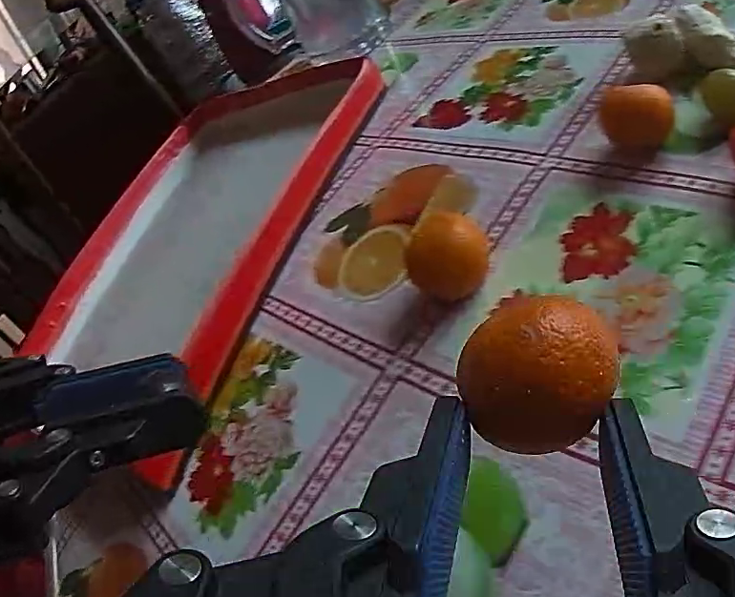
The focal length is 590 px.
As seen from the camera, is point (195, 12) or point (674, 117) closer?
point (674, 117)

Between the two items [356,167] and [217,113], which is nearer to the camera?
[356,167]

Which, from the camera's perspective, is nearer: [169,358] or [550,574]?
[550,574]

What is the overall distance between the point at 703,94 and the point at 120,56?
846mm

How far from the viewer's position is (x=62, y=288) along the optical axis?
401 millimetres

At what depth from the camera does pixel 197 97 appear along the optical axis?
89.5 cm

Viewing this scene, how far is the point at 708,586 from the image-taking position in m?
0.064

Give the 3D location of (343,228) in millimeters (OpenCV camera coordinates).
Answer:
(-14, -37, 315)

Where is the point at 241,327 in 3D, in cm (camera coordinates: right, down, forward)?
(-6.3, 1.5, 28.7)

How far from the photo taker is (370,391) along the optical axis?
23.1cm

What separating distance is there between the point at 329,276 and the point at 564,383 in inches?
7.69

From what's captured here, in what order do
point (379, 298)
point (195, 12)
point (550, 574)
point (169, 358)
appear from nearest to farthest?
point (550, 574)
point (169, 358)
point (379, 298)
point (195, 12)

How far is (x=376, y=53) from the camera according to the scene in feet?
1.531

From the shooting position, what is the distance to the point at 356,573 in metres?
0.078

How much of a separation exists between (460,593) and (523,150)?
0.692ft

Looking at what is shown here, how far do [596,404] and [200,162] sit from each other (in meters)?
0.440

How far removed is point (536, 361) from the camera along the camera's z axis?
0.109 meters

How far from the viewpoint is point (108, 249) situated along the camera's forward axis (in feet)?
1.423

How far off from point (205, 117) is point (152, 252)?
0.145 meters

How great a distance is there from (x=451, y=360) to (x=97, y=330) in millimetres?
280

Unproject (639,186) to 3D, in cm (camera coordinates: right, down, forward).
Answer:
(11.4, -4.8, 22.8)

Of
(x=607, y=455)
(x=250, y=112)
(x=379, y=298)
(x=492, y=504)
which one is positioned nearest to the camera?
(x=607, y=455)

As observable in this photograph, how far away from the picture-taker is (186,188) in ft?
1.508
